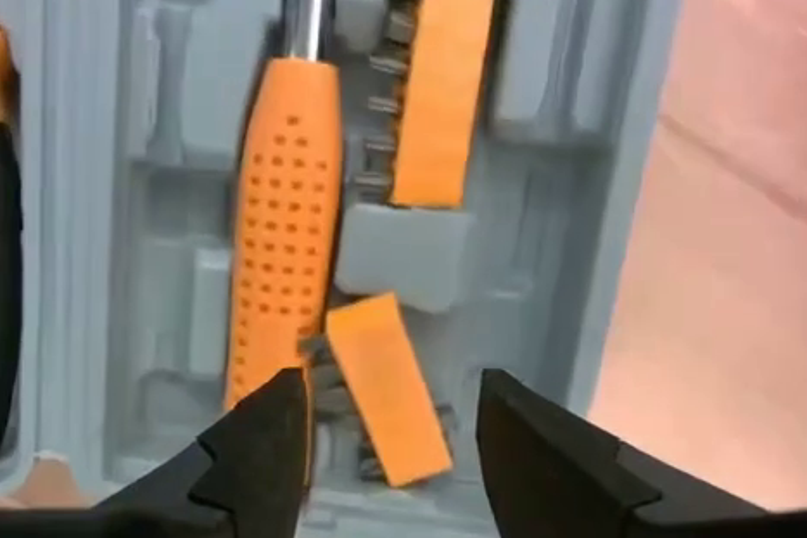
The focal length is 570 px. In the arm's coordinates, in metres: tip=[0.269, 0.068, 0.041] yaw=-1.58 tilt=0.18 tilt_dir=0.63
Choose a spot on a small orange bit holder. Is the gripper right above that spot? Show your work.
Small orange bit holder: at (387, 384)
Where the gripper would land: (411, 363)
Gap right in the picture ≈ -0.005 m
Gap up in the picture ≈ -0.006 m
Picture right, in the arm's axes = (cos(yaw), sin(yaw)) = (cos(-1.58), sin(-1.58)) = (-0.009, -1.000)
Picture up, in the arm's axes = (-sin(yaw), cos(yaw)) = (1.000, -0.009)
Move = gap right × picture right + gap up × picture up = -0.005 × (-0.009, -1.000) + (-0.006) × (1.000, -0.009) = (-0.006, 0.005) m
Target = tip + move = (0.269, 0.068) + (-0.006, 0.005) = (0.263, 0.073) m
Length of the move = √((-0.006)² + 0.005²) = 0.008 m
Lined up (within 0.02 m)? 0.008 < 0.02, so yes
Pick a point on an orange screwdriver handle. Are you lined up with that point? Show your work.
Orange screwdriver handle: at (273, 255)
Where the gripper would land: (411, 363)
Gap right in the picture ≈ -0.031 m
Gap up in the picture ≈ 0.025 m
Picture right, in the arm's axes = (cos(yaw), sin(yaw)) = (cos(-1.58), sin(-1.58)) = (-0.009, -1.000)
Picture up, in the arm's axes = (-sin(yaw), cos(yaw)) = (1.000, -0.009)
Move = gap right × picture right + gap up × picture up = -0.031 × (-0.009, -1.000) + 0.025 × (1.000, -0.009) = (0.025, 0.031) m
Target = tip + move = (0.269, 0.068) + (0.025, 0.031) = (0.294, 0.099) m
Length of the move = √(0.025² + 0.031²) = 0.040 m
Lined up (within 0.02 m)? 0.040 ≥ 0.02, so no
